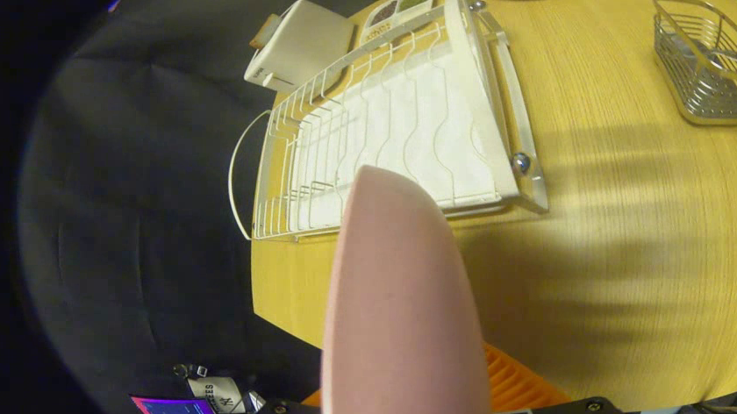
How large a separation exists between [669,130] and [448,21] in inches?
7.72

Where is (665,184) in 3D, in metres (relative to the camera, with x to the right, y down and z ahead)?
(0.216, -0.026, 0.127)

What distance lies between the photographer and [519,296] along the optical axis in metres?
0.210

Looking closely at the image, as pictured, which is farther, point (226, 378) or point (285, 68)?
point (226, 378)

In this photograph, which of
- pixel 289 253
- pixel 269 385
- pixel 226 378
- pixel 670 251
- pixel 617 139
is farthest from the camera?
pixel 269 385

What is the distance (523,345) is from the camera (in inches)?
7.77

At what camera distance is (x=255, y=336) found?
36.56 inches

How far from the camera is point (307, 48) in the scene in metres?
0.406

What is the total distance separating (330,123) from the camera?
0.431 meters

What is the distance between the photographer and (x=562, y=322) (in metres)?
0.177

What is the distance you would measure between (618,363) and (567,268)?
0.363 ft

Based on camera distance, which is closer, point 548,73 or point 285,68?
point 548,73

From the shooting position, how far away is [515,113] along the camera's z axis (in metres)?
0.227

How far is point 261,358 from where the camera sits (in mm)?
927

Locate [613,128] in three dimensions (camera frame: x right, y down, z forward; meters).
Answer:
(0.192, -0.081, 0.163)

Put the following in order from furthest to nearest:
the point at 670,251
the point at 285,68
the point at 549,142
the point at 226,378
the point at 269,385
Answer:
the point at 269,385 → the point at 226,378 → the point at 285,68 → the point at 549,142 → the point at 670,251

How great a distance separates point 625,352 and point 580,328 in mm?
50

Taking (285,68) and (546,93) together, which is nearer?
(546,93)

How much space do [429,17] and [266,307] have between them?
641 mm

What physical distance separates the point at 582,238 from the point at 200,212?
98.1 centimetres

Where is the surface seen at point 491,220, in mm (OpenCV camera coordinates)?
(110, 13, 242)

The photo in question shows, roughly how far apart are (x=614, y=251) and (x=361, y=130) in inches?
13.11

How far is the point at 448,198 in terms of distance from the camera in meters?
0.263
